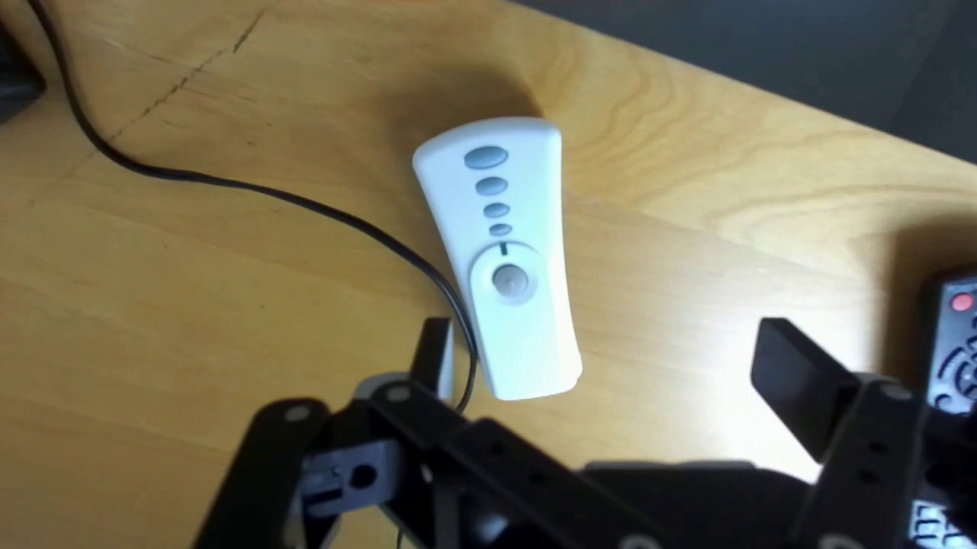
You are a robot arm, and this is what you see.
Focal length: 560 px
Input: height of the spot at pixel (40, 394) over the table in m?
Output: 0.000 m.
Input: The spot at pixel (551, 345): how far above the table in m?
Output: 0.034 m.
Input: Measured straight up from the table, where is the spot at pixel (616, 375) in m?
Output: 0.000 m.
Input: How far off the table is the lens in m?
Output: 0.254 m.
